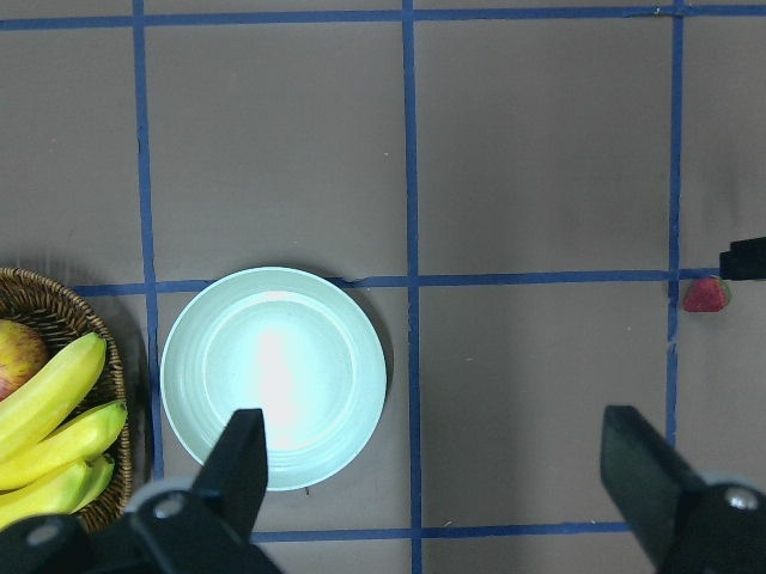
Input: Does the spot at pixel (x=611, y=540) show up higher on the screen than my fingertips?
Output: No
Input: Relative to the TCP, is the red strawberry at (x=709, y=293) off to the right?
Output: Yes
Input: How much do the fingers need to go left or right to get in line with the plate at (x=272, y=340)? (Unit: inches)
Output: left by 5.1
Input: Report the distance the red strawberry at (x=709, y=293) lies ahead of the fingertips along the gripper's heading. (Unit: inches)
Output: 13.1
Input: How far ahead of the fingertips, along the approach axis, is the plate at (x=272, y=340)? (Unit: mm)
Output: 336
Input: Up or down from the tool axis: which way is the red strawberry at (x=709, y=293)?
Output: down
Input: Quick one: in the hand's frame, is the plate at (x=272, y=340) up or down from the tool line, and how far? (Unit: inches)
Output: down by 3.3
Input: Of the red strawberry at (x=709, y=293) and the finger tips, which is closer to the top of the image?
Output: The red strawberry at (x=709, y=293)
